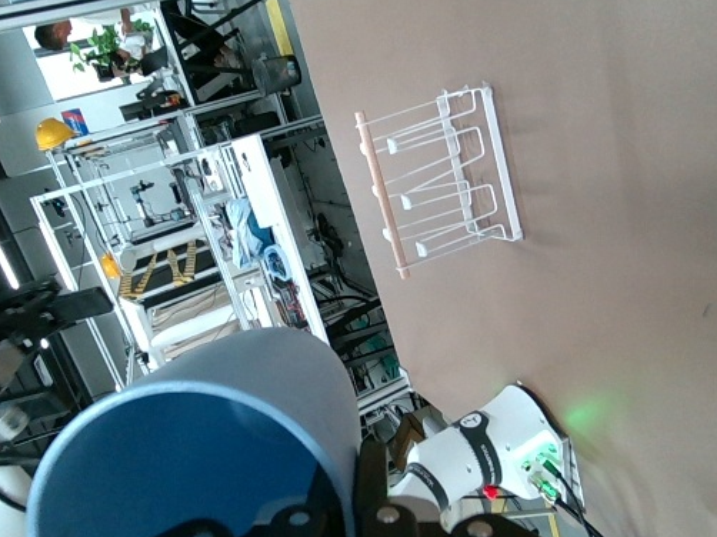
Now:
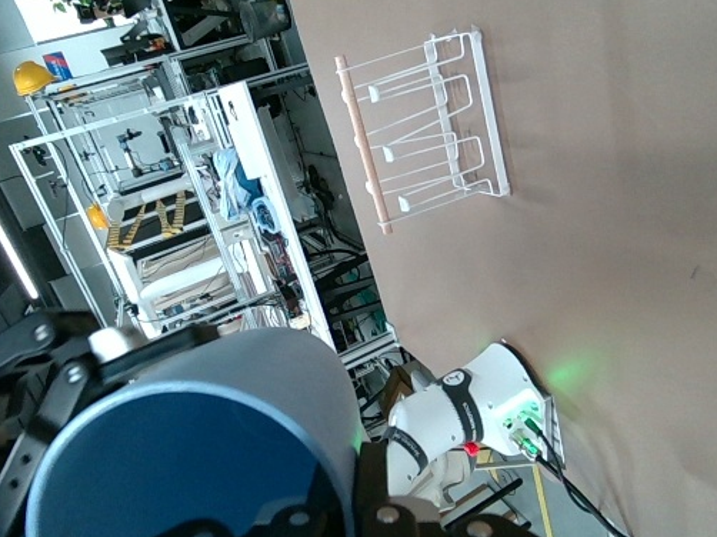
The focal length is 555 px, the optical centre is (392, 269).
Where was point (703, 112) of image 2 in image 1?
[706, 159]
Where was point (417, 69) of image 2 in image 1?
[431, 122]
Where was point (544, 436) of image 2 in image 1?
[563, 478]
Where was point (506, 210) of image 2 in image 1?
[518, 254]
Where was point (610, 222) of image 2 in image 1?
[622, 263]
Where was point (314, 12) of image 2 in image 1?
[329, 69]
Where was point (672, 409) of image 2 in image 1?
[691, 447]
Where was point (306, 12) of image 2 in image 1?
[321, 69]
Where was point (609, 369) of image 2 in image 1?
[626, 408]
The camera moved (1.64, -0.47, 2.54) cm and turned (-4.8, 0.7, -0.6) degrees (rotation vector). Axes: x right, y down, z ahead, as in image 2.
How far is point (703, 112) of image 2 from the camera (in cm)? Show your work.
Same point in image 1: (706, 159)
Lens distortion: small
Corrected for the turn = (706, 159) rotated by (4.8, -0.7, 0.6) degrees = (705, 114)
Parallax in x = 705 - 703 = 2 px, too small to triangulate
Depth by eye ~ 47.2 cm
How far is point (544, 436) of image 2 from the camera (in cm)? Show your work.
Same point in image 1: (563, 478)
Lens distortion: small
Corrected for the turn = (563, 478) rotated by (4.8, -0.7, 0.6) degrees = (549, 427)
Parallax in y = 427 - 436 = -9 px, too small to triangulate
Depth by eye ~ 93.6 cm
